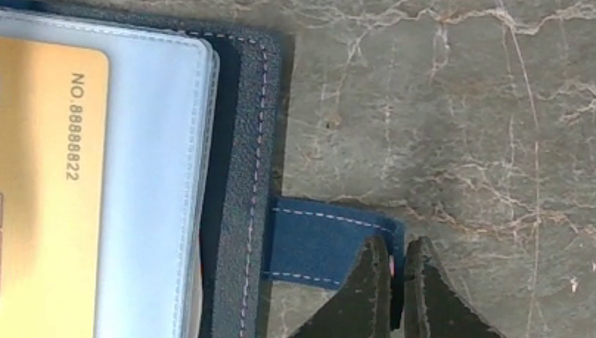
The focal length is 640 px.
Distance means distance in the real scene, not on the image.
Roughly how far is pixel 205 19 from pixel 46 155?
0.048 m

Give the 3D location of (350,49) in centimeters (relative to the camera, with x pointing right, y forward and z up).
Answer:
(1.3, 15.8, 2.9)

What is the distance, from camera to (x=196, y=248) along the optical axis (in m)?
0.161

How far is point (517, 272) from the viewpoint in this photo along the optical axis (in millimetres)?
163

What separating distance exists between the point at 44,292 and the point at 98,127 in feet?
0.139

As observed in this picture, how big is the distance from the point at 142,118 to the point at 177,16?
0.027m

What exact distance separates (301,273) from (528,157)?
0.066 meters

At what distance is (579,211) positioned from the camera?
159 millimetres

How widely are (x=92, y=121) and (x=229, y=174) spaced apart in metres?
0.033

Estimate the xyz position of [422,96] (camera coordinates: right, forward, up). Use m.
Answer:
(0.032, 0.158, 0.018)

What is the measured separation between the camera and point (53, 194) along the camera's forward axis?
0.521 feet

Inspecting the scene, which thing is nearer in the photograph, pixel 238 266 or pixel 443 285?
pixel 443 285

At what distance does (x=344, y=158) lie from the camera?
162mm

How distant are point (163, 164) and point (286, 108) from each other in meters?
0.032

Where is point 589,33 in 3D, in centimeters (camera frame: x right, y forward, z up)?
(7.3, 15.1, 3.4)

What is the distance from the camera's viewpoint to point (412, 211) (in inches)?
6.42

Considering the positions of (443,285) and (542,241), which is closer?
(443,285)

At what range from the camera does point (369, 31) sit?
0.157 m

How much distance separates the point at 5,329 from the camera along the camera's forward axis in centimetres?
16.5

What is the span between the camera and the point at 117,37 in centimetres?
15.2

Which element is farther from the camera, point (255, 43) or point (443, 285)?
point (255, 43)
